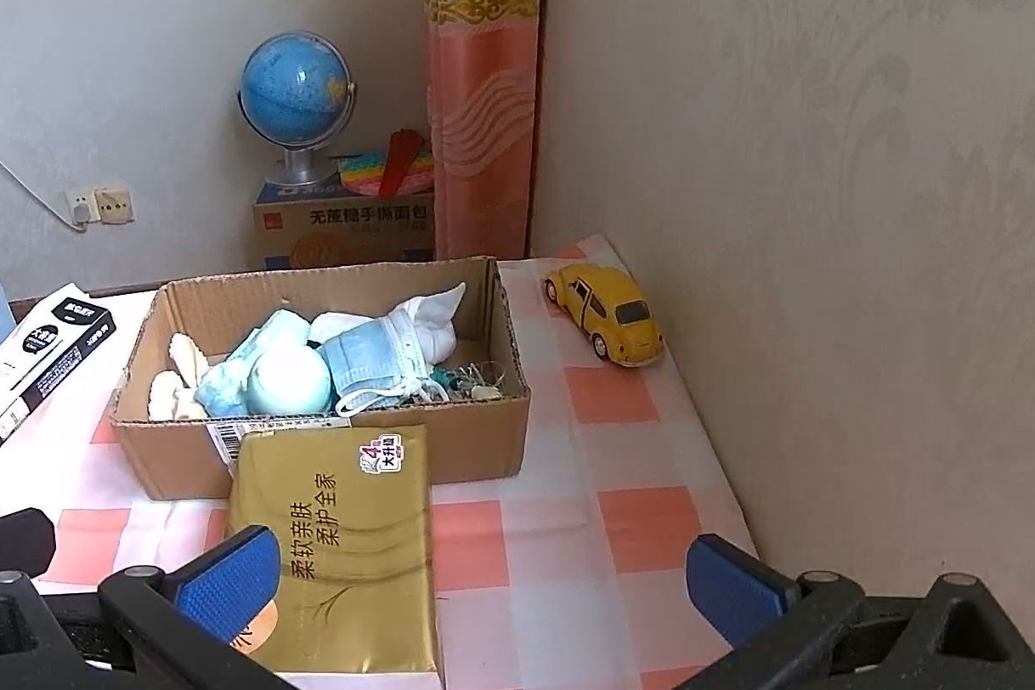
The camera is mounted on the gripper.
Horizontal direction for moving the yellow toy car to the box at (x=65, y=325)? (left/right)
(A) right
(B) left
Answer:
B
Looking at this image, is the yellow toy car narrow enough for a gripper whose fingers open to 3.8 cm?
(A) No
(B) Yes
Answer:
A
